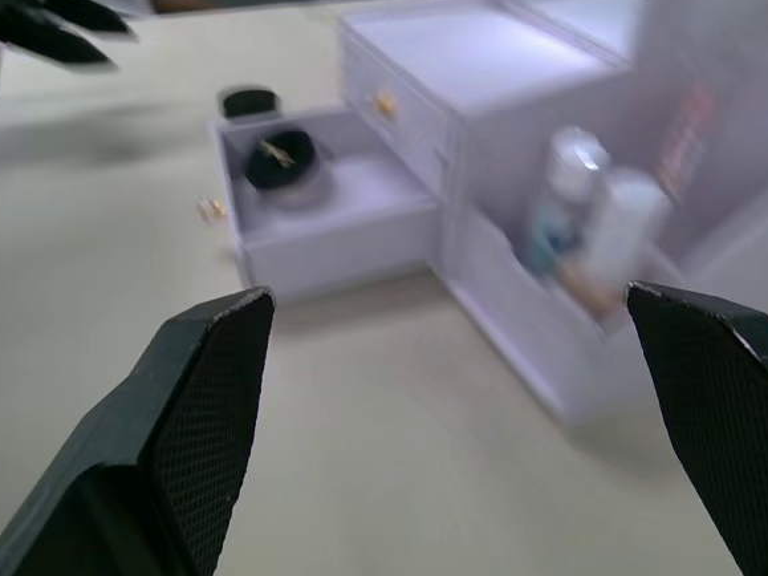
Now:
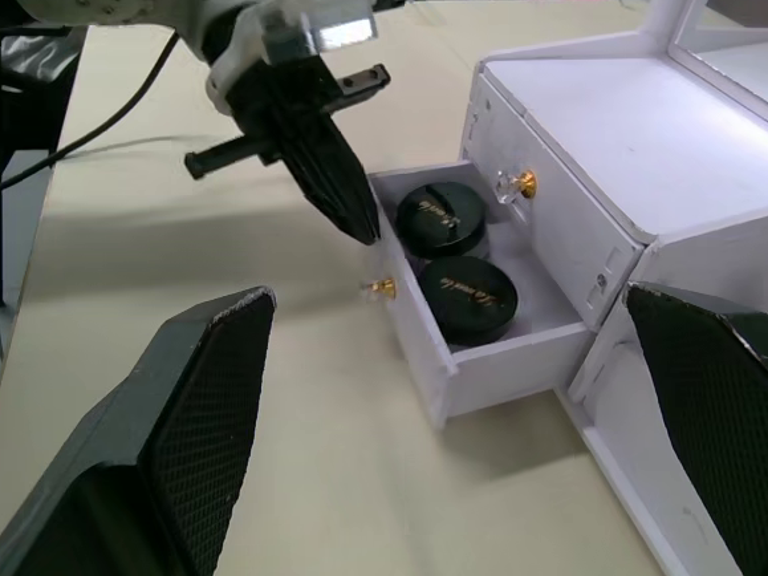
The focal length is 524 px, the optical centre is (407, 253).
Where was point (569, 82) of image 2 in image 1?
[416, 31]
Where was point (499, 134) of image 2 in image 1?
[366, 76]
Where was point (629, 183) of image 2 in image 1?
[452, 86]
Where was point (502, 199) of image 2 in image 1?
[372, 126]
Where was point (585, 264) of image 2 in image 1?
[433, 154]
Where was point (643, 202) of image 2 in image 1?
[461, 95]
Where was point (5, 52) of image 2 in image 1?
out of view
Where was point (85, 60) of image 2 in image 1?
[5, 79]
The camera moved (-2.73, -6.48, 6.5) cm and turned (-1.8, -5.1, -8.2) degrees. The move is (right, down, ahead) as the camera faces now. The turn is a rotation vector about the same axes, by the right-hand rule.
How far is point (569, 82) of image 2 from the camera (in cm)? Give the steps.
Match in image 1: (416, 31)
Lens distortion: small
Without the rotation = (416, 31) rotated by (1.8, 5.1, 8.2) degrees = (497, 16)
Parallax in x = 497 - 569 = -72 px
Pixels from centre = 497 - 407 = 90 px
Depth = (focal length * move right - pixels from centre * move ahead) / parallax = (524 * (-2.73) - 90 * 6.5) / (-72) = (-1430.52 - 585) / (-72) = -2015.52 / (-72) = 28.0 cm
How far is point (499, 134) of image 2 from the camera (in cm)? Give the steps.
Match in image 1: (366, 76)
Lens distortion: small
Without the rotation = (366, 76) rotated by (1.8, 5.1, 8.2) degrees = (439, 57)
Parallax in y = 57 - 134 = -77 px
Pixels from centre = 57 - 253 = -196 px
Depth = (focal length * move down - pixels from centre * move ahead) / parallax = (524 * (-6.48) - (-196) * 6.5) / (-77) = (-3395.52 - (-1274)) / (-77) = -2121.52 / (-77) = 27.6 cm
